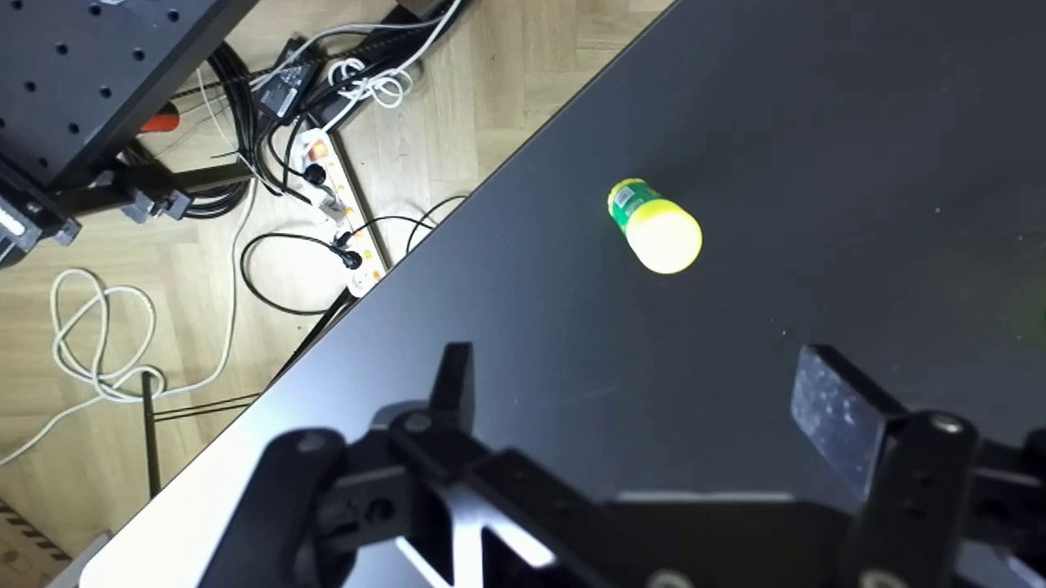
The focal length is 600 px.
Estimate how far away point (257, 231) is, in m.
1.164
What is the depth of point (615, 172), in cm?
38.3
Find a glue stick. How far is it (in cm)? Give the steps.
Location: (654, 224)
Edges: (633, 251), (671, 201)
Size in pixels = sqrt((671 - 633)^2 + (251 - 201)^2) = 63 px
Actual size ≈ 3.0 cm
Distance from the camera = focal length * actual size / size in pixels = 600 * 3.0 / 63 = 28.6 cm
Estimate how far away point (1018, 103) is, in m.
0.367
